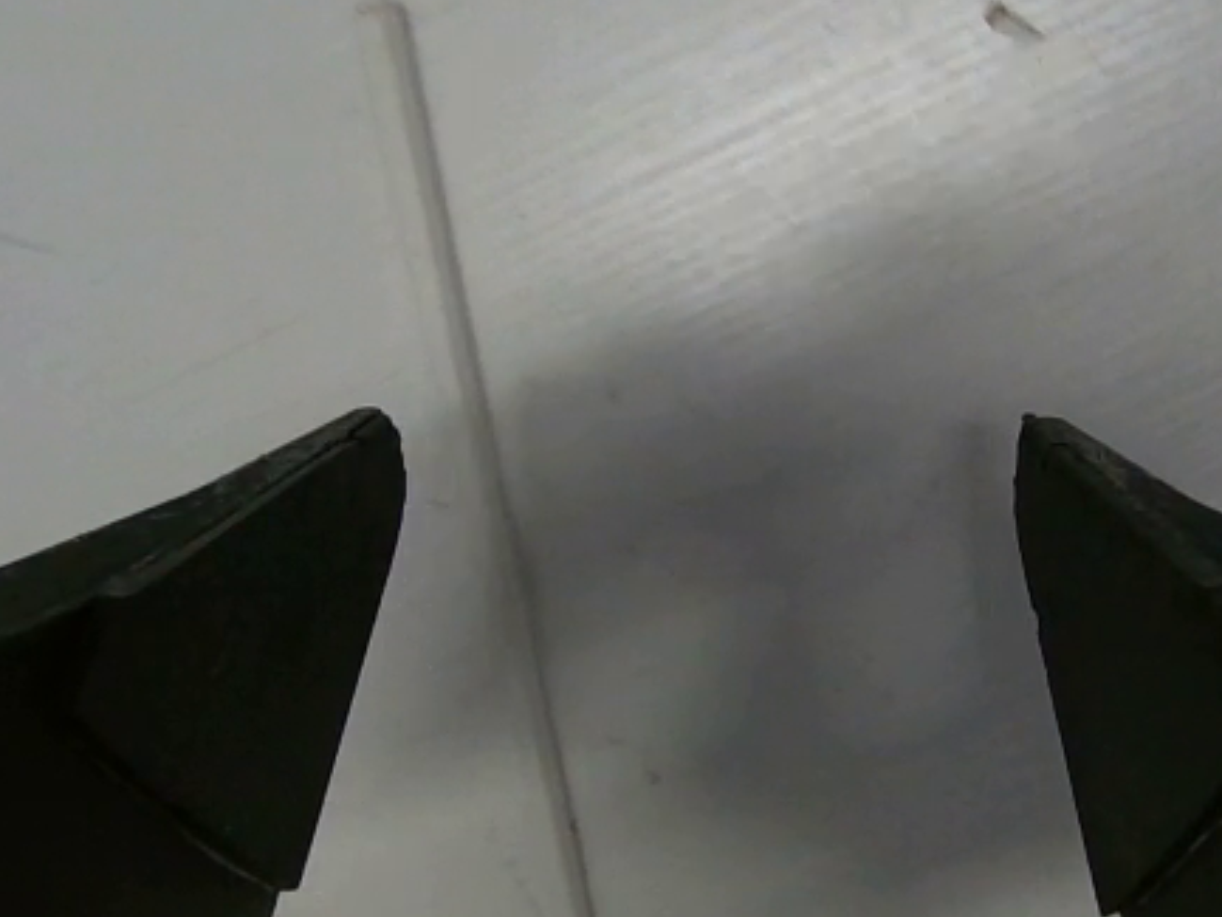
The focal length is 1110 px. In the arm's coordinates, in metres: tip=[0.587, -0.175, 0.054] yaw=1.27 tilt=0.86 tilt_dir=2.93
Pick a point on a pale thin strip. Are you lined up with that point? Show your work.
Pale thin strip: pixel (399, 94)
Spot straight below the gripper: (734, 412)
Gap right in the picture ≈ -0.056 m
Gap up in the picture ≈ 0.054 m
Picture right, in the arm's axes = (cos(yaw), sin(yaw)) = (cos(1.27), sin(1.27)) = (0.296, 0.955)
Picture up, in the arm's axes = (-sin(yaw), cos(yaw)) = (-0.955, 0.296)
Move = gap right * picture right + gap up * picture up = -0.056 * (0.296, 0.955) + 0.054 * (-0.955, 0.296) = (-0.068, -0.037) m
Goal = tip + move = (0.587, -0.175) + (-0.068, -0.037) = (0.519, -0.212) m
Distance to move = sqrt((-0.068)^2 + (-0.037)^2) = 0.077 m
Lined up (within 0.02 m)? 0.077 >= 0.02, so no
